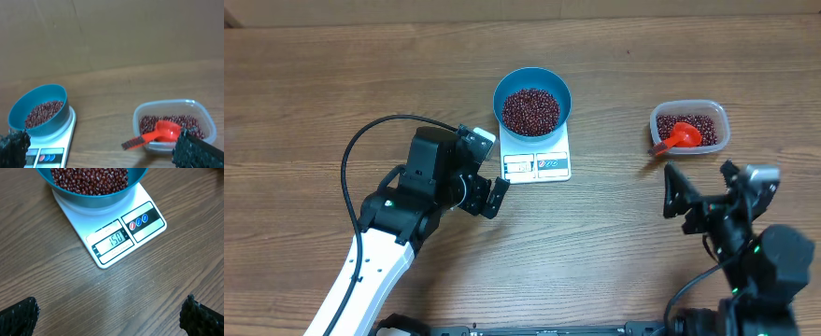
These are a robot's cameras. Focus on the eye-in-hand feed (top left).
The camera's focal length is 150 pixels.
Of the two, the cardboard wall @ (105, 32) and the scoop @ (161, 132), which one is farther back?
the cardboard wall
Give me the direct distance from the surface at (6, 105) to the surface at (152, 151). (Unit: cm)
59.0 centimeters
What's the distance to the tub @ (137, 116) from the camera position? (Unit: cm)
36.3 centimeters
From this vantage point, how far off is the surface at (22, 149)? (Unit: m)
0.084 meters
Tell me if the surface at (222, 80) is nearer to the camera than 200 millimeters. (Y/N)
N
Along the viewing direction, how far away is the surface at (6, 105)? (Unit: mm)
601 millimeters
